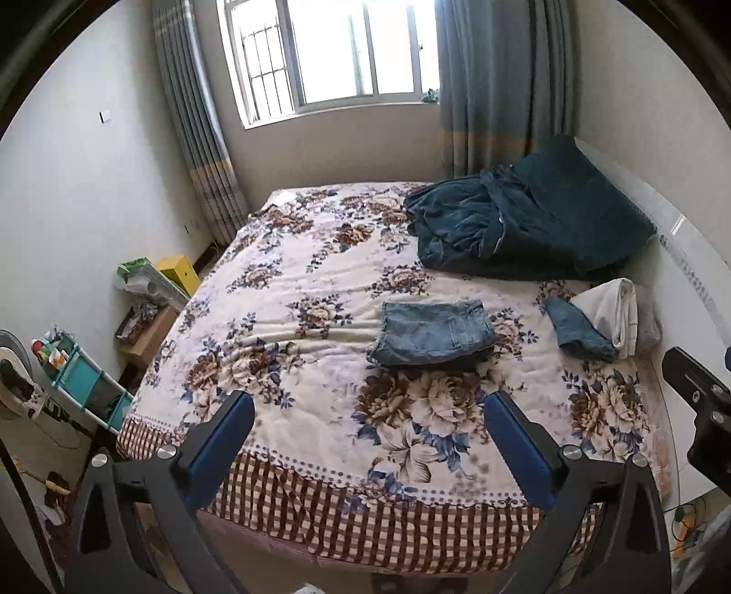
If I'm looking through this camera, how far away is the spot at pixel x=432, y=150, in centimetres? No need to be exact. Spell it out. One hundred ninety-three centimetres.
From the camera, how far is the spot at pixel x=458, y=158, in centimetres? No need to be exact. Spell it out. One hundred eighty-three centimetres.
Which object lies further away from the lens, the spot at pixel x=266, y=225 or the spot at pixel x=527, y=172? The spot at pixel x=266, y=225.
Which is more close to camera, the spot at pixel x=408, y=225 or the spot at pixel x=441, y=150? The spot at pixel x=408, y=225.
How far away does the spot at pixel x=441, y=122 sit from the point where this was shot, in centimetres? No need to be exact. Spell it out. One hundred seventy-two centimetres.
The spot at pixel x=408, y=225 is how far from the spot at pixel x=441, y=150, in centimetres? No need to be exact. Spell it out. Ninety-three centimetres.
